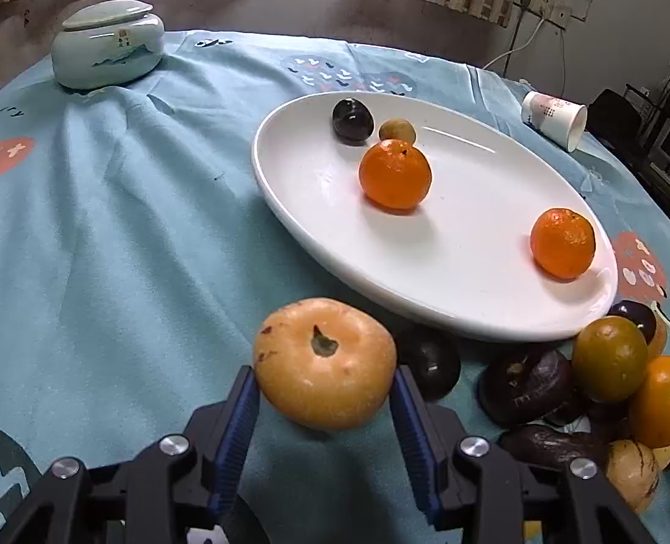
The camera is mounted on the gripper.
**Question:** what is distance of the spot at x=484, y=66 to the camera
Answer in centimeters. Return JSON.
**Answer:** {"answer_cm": 91.1}

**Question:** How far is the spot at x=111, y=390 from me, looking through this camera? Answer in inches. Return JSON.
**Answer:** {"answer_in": 4.9}

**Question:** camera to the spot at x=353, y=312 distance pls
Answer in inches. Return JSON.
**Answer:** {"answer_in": 4.7}

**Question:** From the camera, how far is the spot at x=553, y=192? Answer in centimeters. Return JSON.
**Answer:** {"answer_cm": 27.4}

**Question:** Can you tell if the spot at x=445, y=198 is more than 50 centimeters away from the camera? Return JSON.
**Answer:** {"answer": false}

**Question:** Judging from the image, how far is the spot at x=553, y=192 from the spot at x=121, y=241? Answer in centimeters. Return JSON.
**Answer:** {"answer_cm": 31.4}

